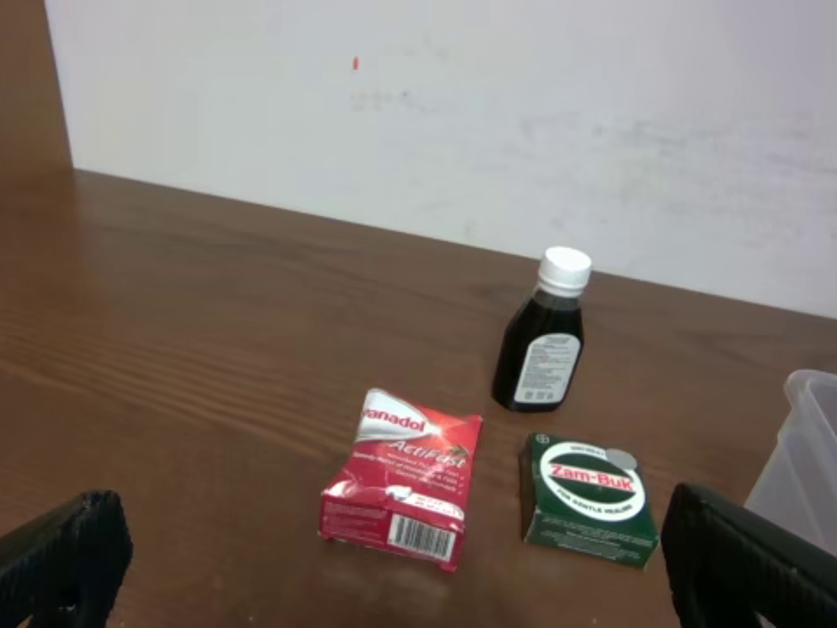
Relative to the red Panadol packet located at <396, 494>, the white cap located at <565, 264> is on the right in the image.
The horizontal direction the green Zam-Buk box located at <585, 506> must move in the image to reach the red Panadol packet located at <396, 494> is left.
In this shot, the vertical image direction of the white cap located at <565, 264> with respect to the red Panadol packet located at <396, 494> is up.
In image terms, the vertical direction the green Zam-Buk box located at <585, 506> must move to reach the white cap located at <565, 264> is up.
